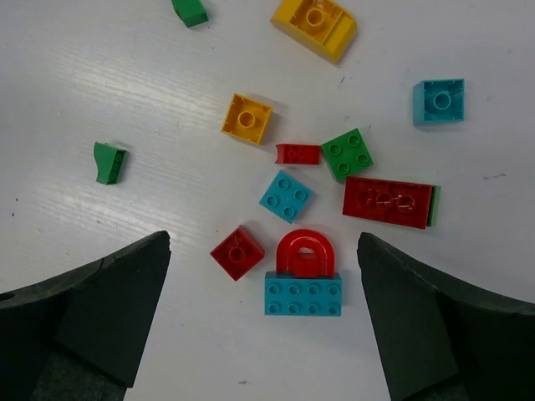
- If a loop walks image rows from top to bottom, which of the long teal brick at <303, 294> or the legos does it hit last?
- The long teal brick
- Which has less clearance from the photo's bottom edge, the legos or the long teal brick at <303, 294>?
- The long teal brick
